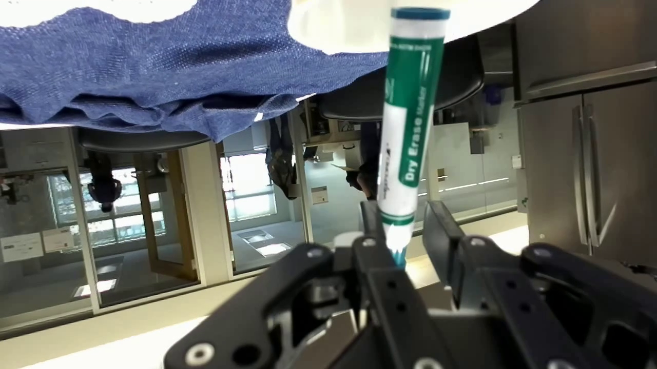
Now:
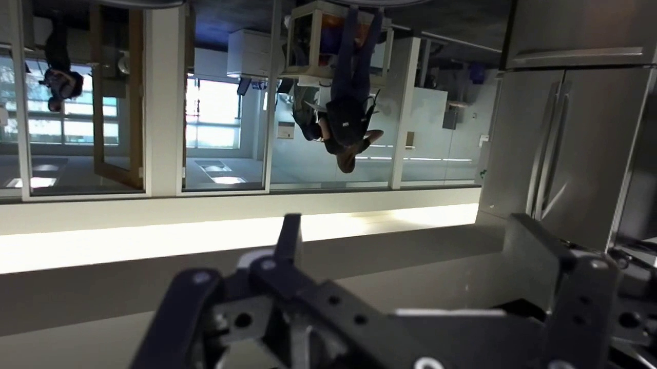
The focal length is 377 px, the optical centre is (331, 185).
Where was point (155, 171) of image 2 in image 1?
[206, 260]
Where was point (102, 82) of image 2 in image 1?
[146, 182]
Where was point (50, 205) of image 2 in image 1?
[118, 313]
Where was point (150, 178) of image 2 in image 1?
[203, 268]
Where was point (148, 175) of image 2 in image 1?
[200, 265]
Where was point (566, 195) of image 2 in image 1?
[617, 215]
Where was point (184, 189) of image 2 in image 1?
[235, 272]
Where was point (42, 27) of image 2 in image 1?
[89, 145]
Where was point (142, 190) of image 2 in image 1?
[198, 281]
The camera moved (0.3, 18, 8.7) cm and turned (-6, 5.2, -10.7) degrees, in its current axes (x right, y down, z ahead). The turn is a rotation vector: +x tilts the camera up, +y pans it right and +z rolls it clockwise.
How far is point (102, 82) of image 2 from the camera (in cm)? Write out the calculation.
In image 1: (146, 182)
Lens distortion: small
Without the rotation = (146, 182) rotated by (6, -5.2, 10.7) degrees = (107, 101)
Disparity in y = 101 - 82 = 19 px
Pixels from centre = 101 - 185 = -84 px
Depth = (focal length * move down - pixels from centre * move ahead) / disparity = (377 * 18 - (-84) * 8.7) / 19 = (6786 - (-730.8)) / 19 = 7516.8 / 19 = 395.6 cm
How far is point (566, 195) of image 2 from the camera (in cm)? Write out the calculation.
In image 1: (617, 215)
Lens distortion: small
Without the rotation = (617, 215) rotated by (6, -5.2, 10.7) degrees = (558, 221)
Disparity in y = 221 - 195 = 26 px
Pixels from centre = 221 - 185 = 36 px
Depth = (focal length * move down - pixels from centre * move ahead) / disparity = (377 * 18 - 36 * 8.7) / 26 = (6786 - 313.2) / 26 = 6472.8 / 26 = 249.0 cm
